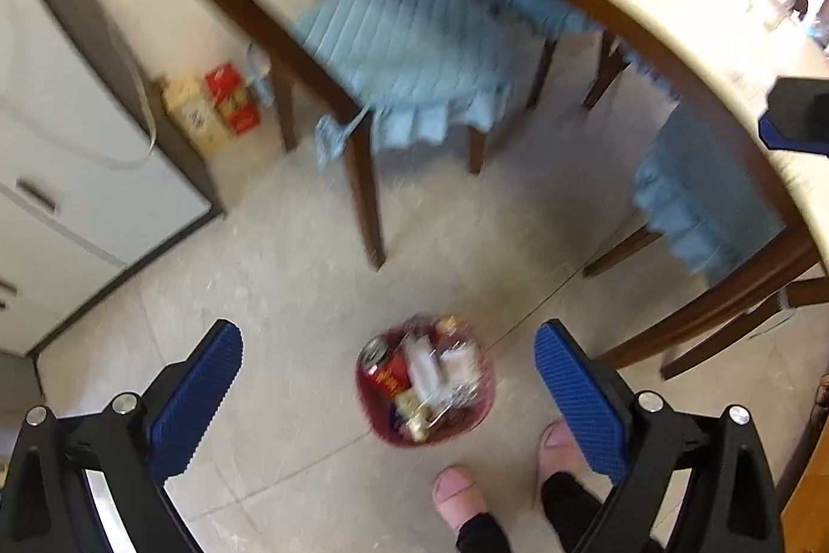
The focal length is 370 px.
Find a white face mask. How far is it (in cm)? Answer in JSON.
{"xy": [423, 370], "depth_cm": 54.8}
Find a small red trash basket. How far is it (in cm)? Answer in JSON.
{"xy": [372, 419], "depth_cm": 55.4}
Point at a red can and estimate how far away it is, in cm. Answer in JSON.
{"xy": [387, 373], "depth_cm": 55.5}
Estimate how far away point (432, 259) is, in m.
0.897
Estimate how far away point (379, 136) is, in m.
0.615
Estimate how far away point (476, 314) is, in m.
0.836
